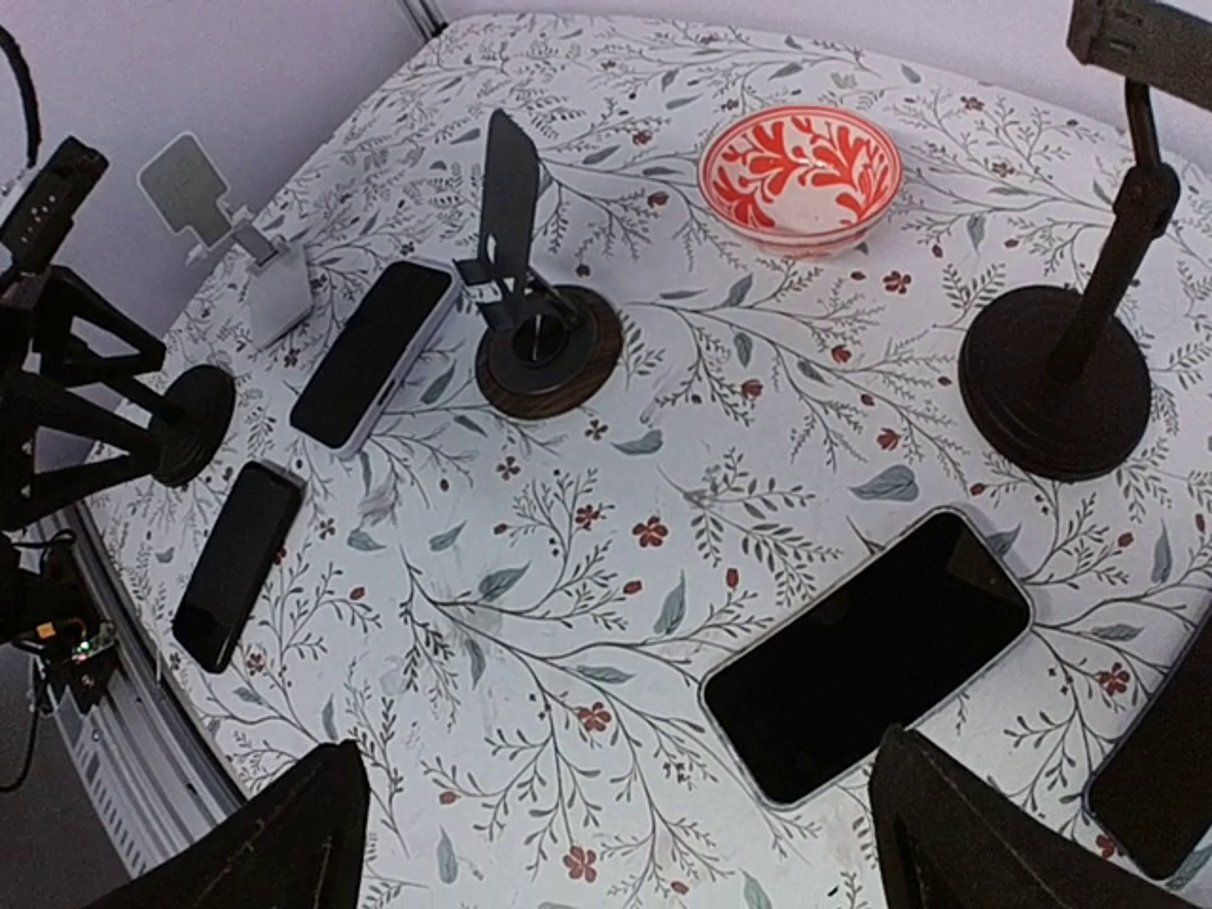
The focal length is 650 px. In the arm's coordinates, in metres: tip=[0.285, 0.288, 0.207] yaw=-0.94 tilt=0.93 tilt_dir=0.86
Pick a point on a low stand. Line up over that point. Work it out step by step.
Low stand: at (1053, 374)
Spot straight below the gripper: (743, 754)
Error right in the image: about 0.180 m
Error up in the image: about 0.157 m
Image right, in the arm's axes = (cos(yaw), sin(yaw)) = (cos(-0.94), sin(-0.94)) = (0.590, -0.808)
Image up, in the arm's axes = (-sin(yaw), cos(yaw)) = (0.808, 0.590)
Move = error right * image right + error up * image up = 0.180 * (0.590, -0.808) + 0.157 * (0.808, 0.590) = (0.233, -0.053) m
Goal = tip + move = (0.285, 0.288) + (0.233, -0.053) = (0.518, 0.235) m
Length of the move = sqrt(0.233^2 + (-0.053)^2) = 0.239 m
Lined up to begin with (within 0.02 m)? 0.239 >= 0.02, so no
